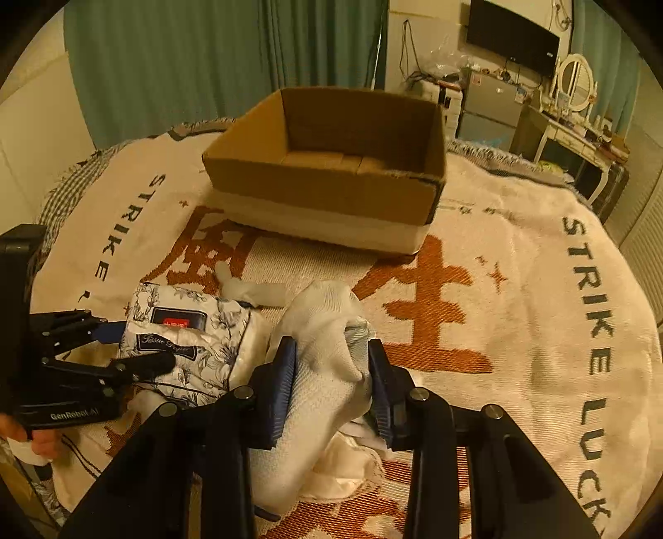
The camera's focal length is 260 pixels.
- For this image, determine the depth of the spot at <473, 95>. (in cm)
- 106.6 cm
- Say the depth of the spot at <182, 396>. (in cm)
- 14.0 cm
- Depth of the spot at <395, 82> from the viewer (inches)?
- 56.5 in
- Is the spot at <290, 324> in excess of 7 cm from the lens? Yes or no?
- yes
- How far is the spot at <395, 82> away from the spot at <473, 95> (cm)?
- 63.5 cm
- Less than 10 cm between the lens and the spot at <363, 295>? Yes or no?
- no
